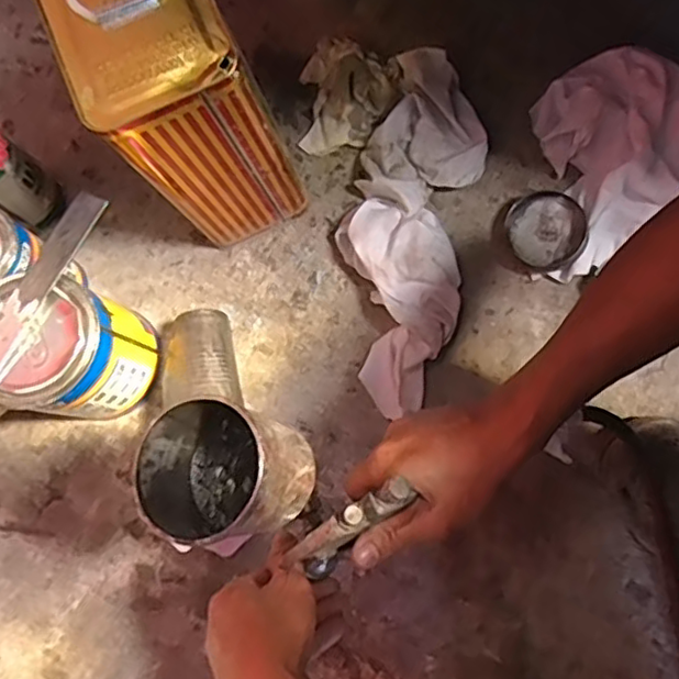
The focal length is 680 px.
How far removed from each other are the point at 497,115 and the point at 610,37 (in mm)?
144

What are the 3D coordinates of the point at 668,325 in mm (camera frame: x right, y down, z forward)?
(191, -8, 378)

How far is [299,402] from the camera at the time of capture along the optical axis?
0.63m

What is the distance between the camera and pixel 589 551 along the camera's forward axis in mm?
596

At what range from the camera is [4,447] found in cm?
66.0

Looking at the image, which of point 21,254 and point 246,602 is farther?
point 21,254

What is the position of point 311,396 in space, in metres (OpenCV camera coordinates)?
(-0.025, 0.051, 0.633)

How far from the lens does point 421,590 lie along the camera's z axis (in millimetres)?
598

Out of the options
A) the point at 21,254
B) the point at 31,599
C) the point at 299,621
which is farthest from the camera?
the point at 31,599

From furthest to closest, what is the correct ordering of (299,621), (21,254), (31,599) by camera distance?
1. (31,599)
2. (21,254)
3. (299,621)

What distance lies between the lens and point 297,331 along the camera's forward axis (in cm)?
64.6

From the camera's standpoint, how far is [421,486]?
1.385ft

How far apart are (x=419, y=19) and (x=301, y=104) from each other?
0.488ft

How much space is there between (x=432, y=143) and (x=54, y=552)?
0.51 metres

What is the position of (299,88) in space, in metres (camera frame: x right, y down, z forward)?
(-0.040, -0.257, 0.686)

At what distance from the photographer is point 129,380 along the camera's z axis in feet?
1.96

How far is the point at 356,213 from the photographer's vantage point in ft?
2.04

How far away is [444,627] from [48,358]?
1.285ft

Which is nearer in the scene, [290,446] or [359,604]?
[290,446]

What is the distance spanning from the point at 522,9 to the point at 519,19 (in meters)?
0.01

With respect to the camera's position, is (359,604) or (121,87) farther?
(359,604)

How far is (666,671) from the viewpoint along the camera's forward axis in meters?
0.58

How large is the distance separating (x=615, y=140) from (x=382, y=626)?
1.607ft
